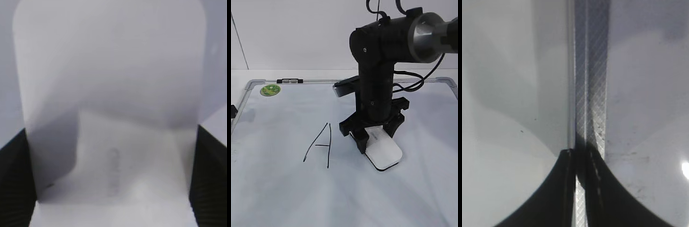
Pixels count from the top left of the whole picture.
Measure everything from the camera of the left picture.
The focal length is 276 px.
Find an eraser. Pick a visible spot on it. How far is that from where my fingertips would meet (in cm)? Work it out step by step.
Where the fingertips would meet: pixel (112, 139), depth: about 12.1 cm
Eraser: pixel (107, 81), depth: about 9.3 cm
Forward = object depth - fingertip depth = 9.3 - 12.1 = -2.8 cm
Right of the fingertips: about -0.1 cm
Down from the fingertips: about -2.5 cm
Straight-line distance = sqrt(forward^2 + right^2 + down^2) = sqrt((-2.8)^2 + (-0.1)^2 + (-2.5)^2) = 3.8 cm
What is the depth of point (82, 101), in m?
0.10
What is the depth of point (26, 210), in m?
0.10
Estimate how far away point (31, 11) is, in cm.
8.6
